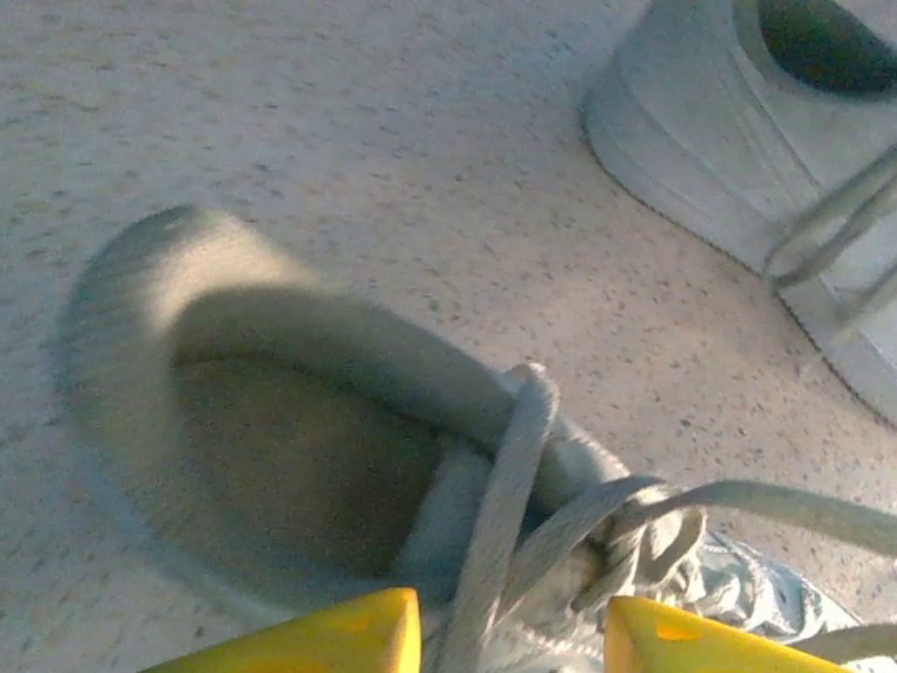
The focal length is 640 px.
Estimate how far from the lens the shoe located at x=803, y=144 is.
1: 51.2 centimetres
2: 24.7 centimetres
2: 24.7 centimetres
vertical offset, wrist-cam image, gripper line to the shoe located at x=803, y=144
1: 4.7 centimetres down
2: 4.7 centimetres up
2: 4.7 centimetres up
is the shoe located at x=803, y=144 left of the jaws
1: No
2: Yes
1: No
